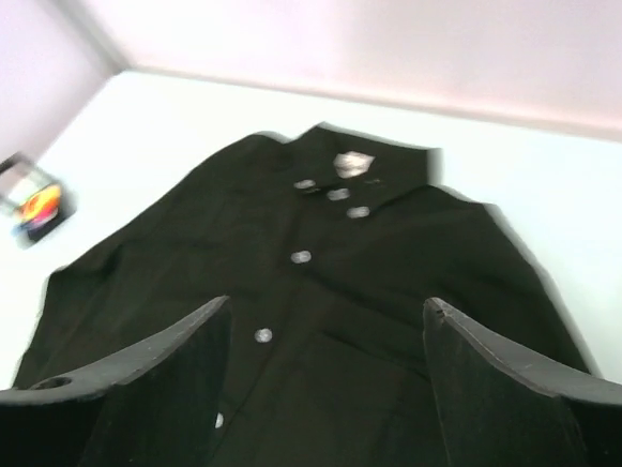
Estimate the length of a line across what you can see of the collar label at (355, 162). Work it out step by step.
Real span ≈ 4.1 cm
Edge pixels: (336, 168), (373, 158)
Span in pixels = sqrt((373 - 336)^2 + (168 - 158)^2) = 38 px
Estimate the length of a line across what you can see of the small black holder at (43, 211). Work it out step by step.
Real span ≈ 11.6 cm
Edge pixels: (0, 164), (56, 227)
Span in pixels = sqrt((56 - 0)^2 + (227 - 164)^2) = 84 px
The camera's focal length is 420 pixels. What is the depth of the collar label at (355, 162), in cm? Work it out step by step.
Distance from the camera = focal length * real span / span in pixels = 420 * 4.1 / 38 = 45.3 cm
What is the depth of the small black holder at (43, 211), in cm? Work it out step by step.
Distance from the camera = focal length * real span / span in pixels = 420 * 11.6 / 84 = 58.0 cm
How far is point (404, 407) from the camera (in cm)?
30.8
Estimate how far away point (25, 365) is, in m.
0.444
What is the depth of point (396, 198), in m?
0.405
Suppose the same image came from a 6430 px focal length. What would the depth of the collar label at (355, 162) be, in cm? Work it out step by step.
Distance from the camera = focal length * real span / span in pixels = 6430 * 4.1 / 38 = 693.8 cm
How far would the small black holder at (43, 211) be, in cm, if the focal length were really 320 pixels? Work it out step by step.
Distance from the camera = focal length * real span / span in pixels = 320 * 11.6 / 84 = 44.2 cm
